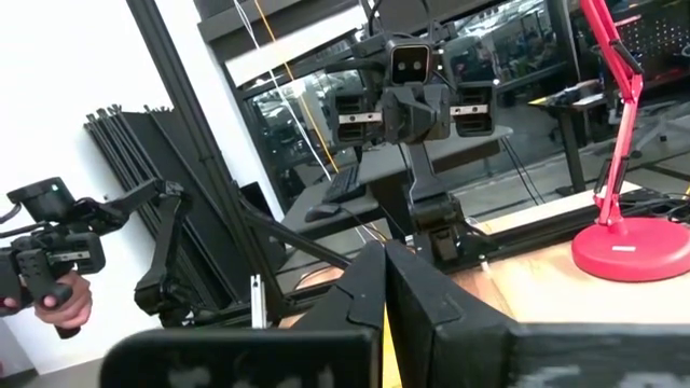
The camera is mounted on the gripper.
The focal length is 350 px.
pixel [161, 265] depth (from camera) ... 0.73m
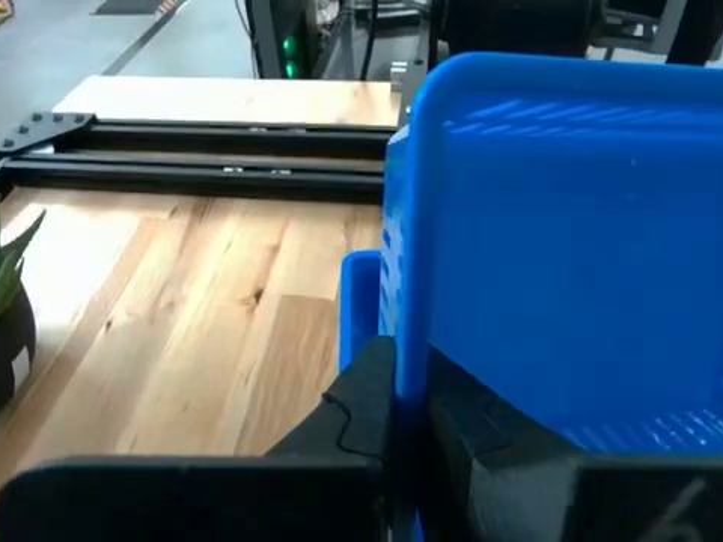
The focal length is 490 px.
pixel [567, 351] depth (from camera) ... 0.16m
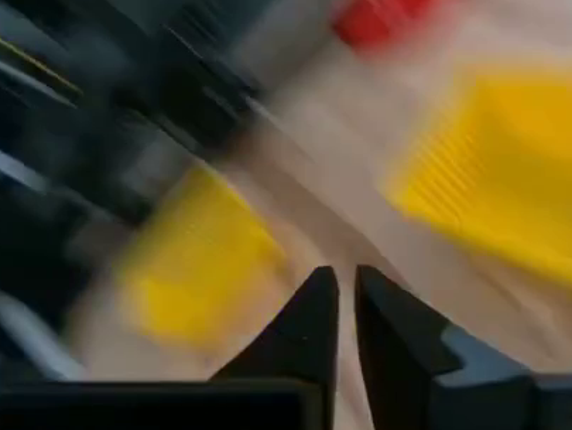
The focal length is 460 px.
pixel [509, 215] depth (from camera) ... 0.28m
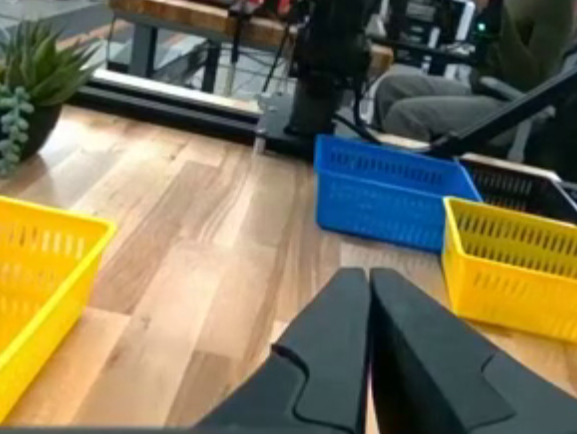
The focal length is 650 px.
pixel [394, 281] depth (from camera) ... 0.10m
